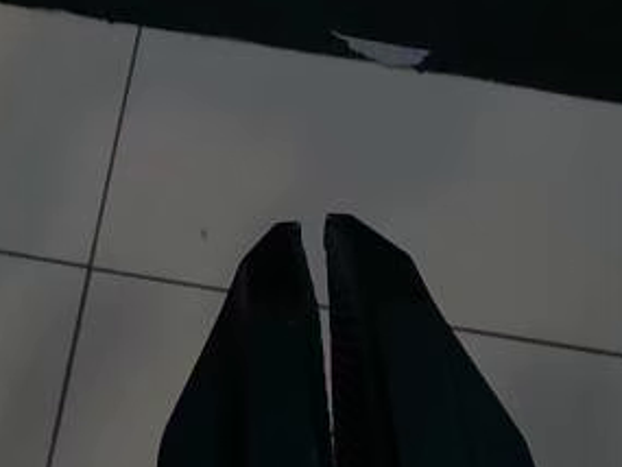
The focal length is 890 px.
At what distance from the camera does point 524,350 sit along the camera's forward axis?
746 mm

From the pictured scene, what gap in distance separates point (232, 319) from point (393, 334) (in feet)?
0.053

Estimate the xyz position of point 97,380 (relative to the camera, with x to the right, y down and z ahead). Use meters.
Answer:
(-0.168, 0.115, 0.691)

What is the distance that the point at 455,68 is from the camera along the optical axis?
786 millimetres

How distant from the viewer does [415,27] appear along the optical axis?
788mm

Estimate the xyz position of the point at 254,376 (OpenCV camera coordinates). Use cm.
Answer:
(-0.5, 1.3, 8.1)

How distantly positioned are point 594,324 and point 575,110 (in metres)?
0.184

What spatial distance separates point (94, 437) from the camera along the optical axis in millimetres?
681

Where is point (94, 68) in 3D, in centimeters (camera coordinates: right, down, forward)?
(-18.8, -14.3, 74.5)

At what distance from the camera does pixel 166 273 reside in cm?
71.6

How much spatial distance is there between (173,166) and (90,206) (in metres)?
0.076

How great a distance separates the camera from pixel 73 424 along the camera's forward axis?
0.681m

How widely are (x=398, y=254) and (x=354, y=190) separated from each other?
652 mm

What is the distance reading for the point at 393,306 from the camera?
9.0 centimetres

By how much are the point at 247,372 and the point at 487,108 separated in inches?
28.73

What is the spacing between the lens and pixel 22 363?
0.687 m

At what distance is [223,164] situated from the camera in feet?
2.433
